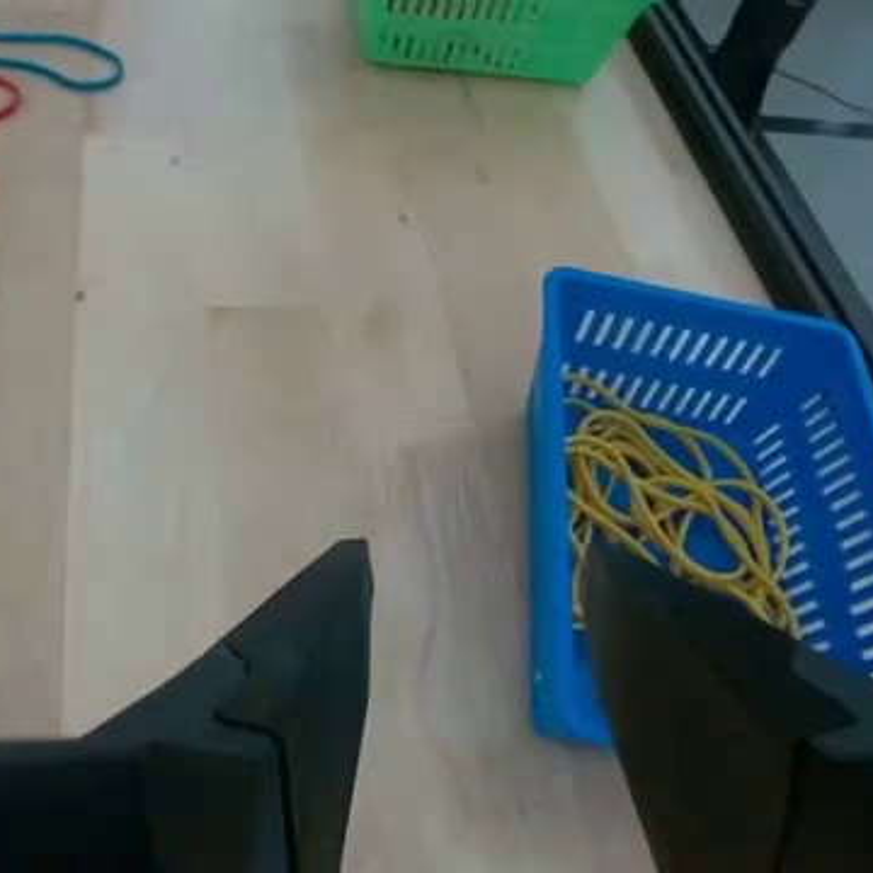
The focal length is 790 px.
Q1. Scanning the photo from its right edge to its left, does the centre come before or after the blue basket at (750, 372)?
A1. after

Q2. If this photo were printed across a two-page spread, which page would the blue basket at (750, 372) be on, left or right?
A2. right

